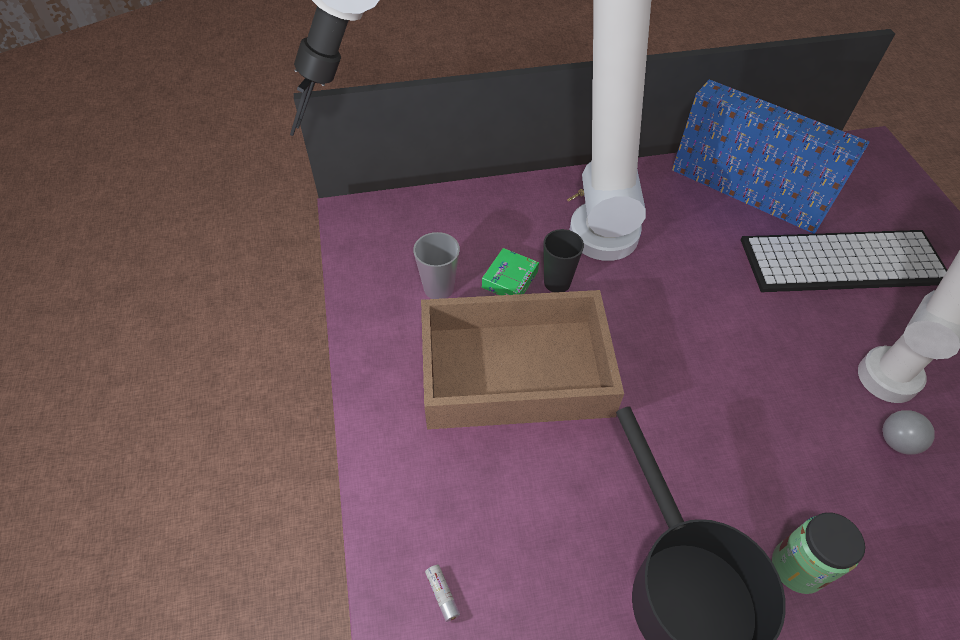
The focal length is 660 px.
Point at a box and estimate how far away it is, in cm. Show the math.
Position in the image: (510, 274)
Opposite edges: (489, 267), (530, 283)
Size in pixels = sqrt((530 - 489)^2 + (283 - 267)^2) = 44 px
True size ≈ 8.0 cm
Distance from the camera = focal length * true size / size in pixels = 660 * 8.0 / 44 = 120.0 cm
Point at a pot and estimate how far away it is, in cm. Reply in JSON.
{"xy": [701, 572], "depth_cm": 91.5}
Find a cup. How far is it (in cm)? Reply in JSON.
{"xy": [437, 254], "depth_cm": 118.2}
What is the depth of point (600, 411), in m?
1.038
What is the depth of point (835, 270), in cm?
122.3
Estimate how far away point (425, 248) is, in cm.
116.1
